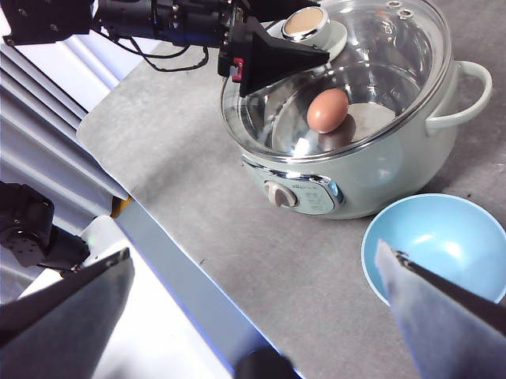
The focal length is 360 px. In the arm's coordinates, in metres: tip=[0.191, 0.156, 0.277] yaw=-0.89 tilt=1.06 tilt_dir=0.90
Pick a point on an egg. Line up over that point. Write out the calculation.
Egg: pixel (328, 109)
Spot straight below the gripper: below the image
Gap right in the image ≈ 0.020 m
Gap up in the image ≈ 0.263 m
Image right, in the arm's axes = (cos(yaw), sin(yaw)) = (cos(-0.89), sin(-0.89)) = (0.629, -0.777)
Image up, in the arm's axes = (-sin(yaw), cos(yaw)) = (0.777, 0.629)
Move = gap right * image right + gap up * image up = 0.020 * (0.629, -0.777) + 0.263 * (0.777, 0.629) = (0.217, 0.150) m
New position = tip + move = (0.191, 0.156) + (0.217, 0.150) = (0.408, 0.306) m
Length of the move = sqrt(0.217^2 + 0.150^2) = 0.264 m
Lined up before the move (within 0.02 m)? 0.264 >= 0.02, so no
